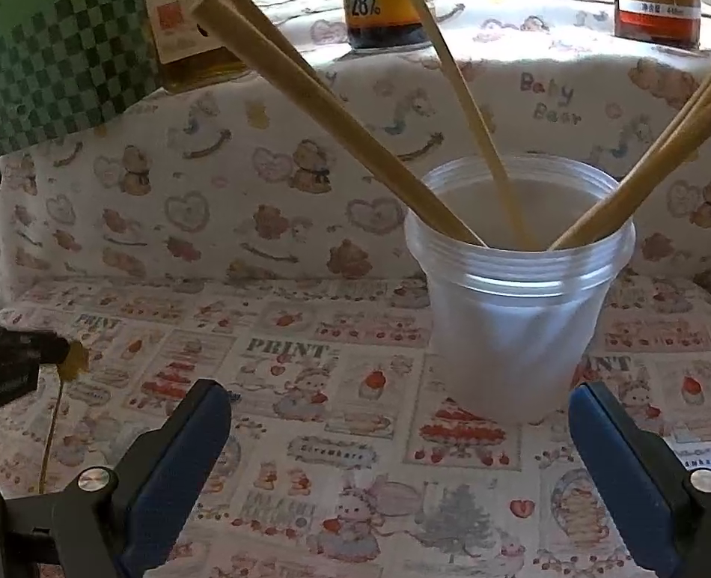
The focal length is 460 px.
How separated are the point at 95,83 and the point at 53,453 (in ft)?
0.763

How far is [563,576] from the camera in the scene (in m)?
0.141

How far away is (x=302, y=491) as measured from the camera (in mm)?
197

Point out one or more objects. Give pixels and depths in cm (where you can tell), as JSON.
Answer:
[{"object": "clear plastic cup", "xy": [519, 320]}, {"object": "green checked box", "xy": [55, 81], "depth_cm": 24.1}, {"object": "gold utensil", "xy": [74, 356], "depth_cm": 25.8}]

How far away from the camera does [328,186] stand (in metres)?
0.279

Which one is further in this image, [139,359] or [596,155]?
[139,359]

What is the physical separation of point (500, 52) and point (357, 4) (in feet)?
0.304

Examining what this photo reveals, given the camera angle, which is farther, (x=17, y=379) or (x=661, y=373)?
(x=661, y=373)

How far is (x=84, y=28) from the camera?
22.1 cm

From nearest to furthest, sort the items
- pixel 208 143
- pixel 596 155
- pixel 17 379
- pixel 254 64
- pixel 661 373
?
pixel 254 64, pixel 17 379, pixel 661 373, pixel 596 155, pixel 208 143

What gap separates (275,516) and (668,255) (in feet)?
0.930

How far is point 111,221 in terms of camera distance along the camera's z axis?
0.327 meters

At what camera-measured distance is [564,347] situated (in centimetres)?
17.2

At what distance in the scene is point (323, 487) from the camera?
19.7cm

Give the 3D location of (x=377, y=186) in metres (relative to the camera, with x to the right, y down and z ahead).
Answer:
(0.013, -0.061, 0.271)

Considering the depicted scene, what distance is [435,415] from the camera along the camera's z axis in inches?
8.69

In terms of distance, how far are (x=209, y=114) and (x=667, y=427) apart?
0.315 meters

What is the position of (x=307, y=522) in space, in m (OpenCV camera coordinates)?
(-0.023, 0.103, 0.183)
